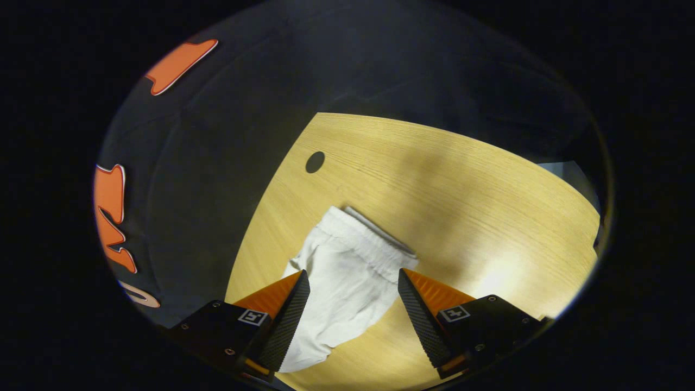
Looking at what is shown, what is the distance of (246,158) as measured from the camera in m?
0.377

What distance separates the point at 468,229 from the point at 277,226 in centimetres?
37.5

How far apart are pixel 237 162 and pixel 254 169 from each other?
0.058 metres

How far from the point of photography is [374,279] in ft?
0.670

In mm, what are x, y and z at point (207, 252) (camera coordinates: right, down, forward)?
(-434, 184, 379)

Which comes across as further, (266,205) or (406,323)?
(266,205)

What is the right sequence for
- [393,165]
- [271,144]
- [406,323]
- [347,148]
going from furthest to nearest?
1. [271,144]
2. [347,148]
3. [393,165]
4. [406,323]

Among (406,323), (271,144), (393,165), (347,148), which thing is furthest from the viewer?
(271,144)

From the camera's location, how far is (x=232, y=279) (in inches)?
17.98

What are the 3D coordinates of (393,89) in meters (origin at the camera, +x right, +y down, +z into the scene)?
(0.144, -0.405, 0.442)

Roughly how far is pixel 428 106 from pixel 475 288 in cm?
57.9

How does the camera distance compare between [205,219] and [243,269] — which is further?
[243,269]

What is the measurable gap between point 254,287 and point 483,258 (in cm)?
50.6

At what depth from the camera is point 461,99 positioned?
0.396m

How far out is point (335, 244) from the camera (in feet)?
0.819

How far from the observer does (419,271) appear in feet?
0.616

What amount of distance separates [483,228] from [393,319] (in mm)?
169

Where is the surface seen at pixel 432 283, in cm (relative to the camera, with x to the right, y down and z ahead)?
(6.3, 7.1, 10.5)

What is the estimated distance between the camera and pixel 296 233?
33.5cm

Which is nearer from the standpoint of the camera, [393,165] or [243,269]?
[393,165]

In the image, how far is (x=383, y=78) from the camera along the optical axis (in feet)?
1.357

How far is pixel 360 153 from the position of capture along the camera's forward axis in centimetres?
31.5

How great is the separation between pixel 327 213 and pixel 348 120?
26.7 centimetres
